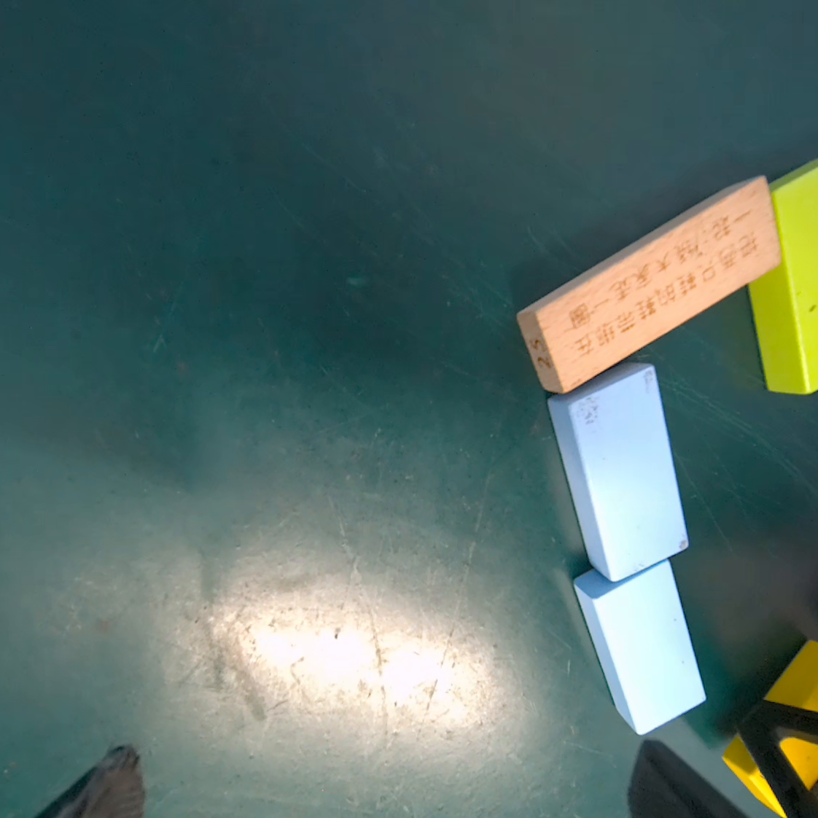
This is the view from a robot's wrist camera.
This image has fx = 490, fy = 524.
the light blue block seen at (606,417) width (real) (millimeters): 32
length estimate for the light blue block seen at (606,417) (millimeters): 63
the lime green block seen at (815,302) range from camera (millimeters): 148
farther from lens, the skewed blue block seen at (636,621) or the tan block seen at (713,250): skewed blue block
